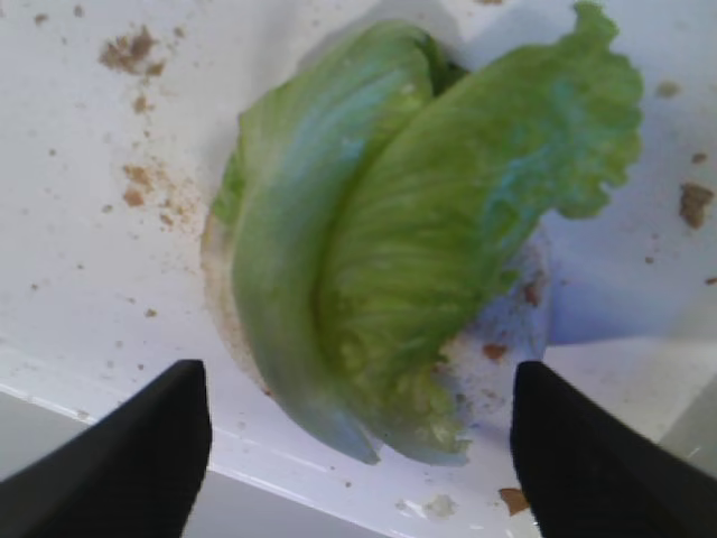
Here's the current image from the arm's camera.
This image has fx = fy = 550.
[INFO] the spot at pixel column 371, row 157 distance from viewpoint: 0.102 m
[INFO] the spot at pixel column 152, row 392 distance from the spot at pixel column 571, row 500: 0.075 m
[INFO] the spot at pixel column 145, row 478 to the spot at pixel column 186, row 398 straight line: 0.018 m
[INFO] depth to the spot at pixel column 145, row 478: 0.090 m
